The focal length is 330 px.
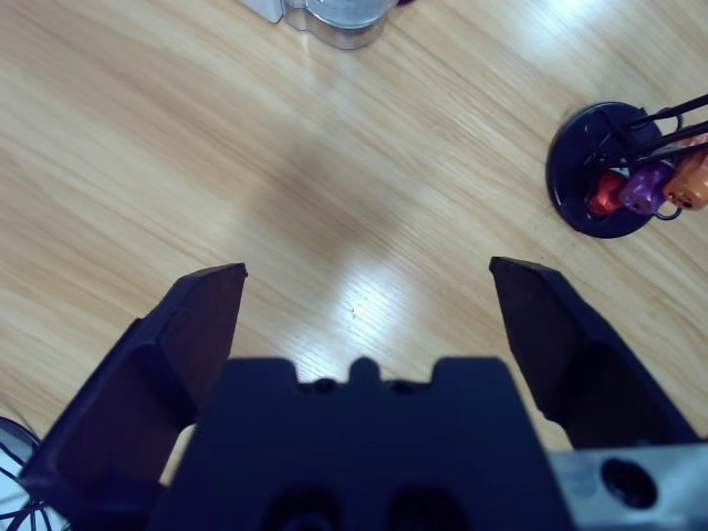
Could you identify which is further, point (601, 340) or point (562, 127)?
point (562, 127)

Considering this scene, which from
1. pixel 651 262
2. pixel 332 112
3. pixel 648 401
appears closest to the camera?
pixel 648 401

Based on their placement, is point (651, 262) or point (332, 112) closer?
point (332, 112)

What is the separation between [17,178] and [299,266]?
0.221 meters

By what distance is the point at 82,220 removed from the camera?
0.809 feet

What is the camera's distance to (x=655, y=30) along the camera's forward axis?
268mm

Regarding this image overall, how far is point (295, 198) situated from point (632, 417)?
240 mm

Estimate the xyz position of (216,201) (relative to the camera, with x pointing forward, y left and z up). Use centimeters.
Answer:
(25.4, 11.4, 6.1)

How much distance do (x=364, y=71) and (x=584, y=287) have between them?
0.259 metres

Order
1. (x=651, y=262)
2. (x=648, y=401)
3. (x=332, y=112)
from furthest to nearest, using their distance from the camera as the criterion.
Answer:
(x=651, y=262) → (x=332, y=112) → (x=648, y=401)

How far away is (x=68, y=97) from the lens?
0.773 ft

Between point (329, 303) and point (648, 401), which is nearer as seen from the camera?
point (648, 401)

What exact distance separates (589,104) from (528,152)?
0.066 meters

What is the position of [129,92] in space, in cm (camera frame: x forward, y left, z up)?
(23.9, 17.3, 14.0)

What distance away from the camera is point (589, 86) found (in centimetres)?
26.9

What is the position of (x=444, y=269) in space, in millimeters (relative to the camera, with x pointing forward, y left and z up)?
(276, -68, 10)

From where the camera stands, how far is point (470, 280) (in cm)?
27.9

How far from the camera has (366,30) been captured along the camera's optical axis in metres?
0.232

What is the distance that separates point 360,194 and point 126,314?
0.680ft

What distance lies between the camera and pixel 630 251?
28.9cm

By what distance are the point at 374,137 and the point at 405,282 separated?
4.66 inches

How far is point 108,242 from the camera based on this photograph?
250mm

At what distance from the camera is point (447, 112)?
26.2 centimetres
